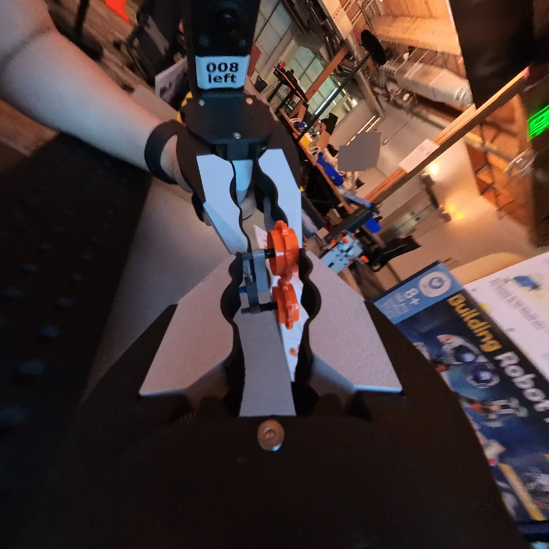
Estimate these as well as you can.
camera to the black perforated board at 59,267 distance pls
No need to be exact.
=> 0.16 m
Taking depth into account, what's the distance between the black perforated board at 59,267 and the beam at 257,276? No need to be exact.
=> 0.14 m
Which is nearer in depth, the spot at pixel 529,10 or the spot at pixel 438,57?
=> the spot at pixel 529,10
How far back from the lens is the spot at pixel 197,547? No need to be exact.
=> 0.04 m
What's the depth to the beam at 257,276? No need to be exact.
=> 0.15 m
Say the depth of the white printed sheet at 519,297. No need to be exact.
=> 0.41 m
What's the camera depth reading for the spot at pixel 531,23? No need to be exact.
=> 2.22 m
